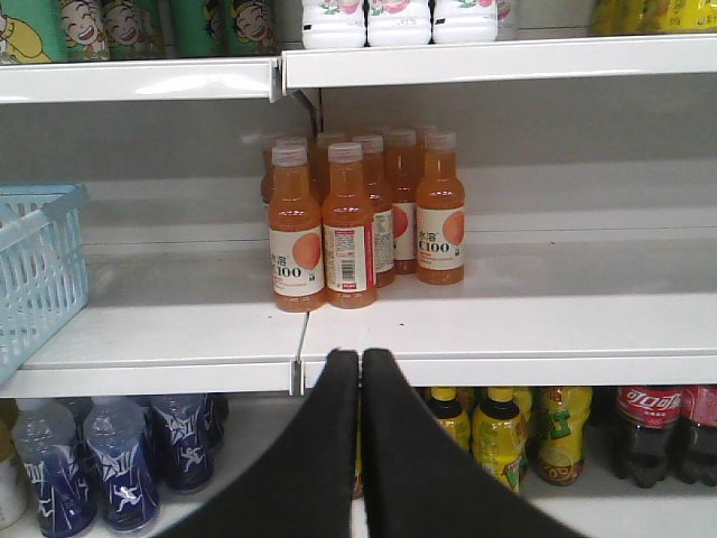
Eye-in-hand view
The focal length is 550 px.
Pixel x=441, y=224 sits 70.7 cm from the camera.
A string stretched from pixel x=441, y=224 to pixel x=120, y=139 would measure 50.5 cm.
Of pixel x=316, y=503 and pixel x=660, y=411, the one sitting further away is pixel x=660, y=411.
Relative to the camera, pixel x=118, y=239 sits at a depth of 89.5 cm.
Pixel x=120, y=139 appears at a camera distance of 84.5 cm.
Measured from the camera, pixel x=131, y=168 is 86.0 cm away.
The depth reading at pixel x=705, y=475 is 76.5 cm.
